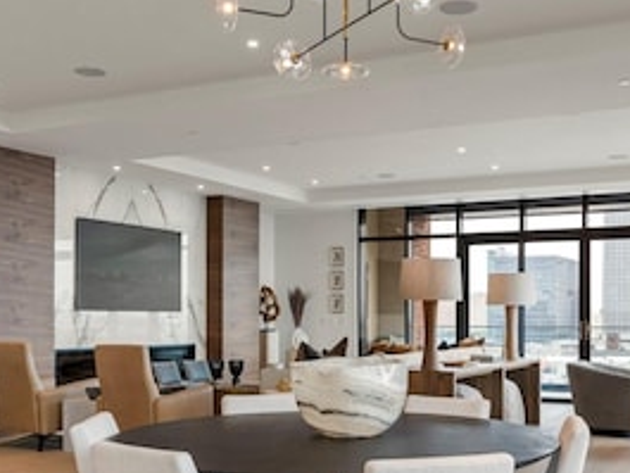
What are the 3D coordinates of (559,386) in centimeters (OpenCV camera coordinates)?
(348, 212, 1161)

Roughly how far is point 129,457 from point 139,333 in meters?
8.05

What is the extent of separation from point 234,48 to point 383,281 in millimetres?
7483

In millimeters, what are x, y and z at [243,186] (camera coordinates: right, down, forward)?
(-899, -611, 10918)

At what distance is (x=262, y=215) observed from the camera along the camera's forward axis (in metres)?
12.9

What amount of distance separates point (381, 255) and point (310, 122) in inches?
232

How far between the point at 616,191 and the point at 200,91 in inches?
245

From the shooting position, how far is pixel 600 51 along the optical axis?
5.22 metres

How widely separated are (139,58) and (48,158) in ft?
9.67

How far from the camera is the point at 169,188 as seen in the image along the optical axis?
10933 millimetres

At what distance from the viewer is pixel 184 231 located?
11.2m

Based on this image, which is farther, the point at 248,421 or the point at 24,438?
the point at 24,438

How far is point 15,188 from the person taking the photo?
8165 millimetres

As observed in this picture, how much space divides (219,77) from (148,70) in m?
0.52

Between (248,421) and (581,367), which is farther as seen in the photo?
(581,367)

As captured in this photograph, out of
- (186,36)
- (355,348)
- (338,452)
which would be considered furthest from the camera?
(355,348)

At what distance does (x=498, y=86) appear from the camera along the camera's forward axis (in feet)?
19.4

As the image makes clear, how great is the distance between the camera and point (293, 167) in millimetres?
10377

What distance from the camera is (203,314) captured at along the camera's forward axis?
11.4 m

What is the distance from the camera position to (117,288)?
993 cm

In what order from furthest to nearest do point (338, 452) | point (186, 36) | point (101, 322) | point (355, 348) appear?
point (355, 348) > point (101, 322) > point (186, 36) > point (338, 452)

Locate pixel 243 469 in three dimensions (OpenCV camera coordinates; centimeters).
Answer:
(-21, 70, 246)

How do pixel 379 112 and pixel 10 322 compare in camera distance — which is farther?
pixel 10 322
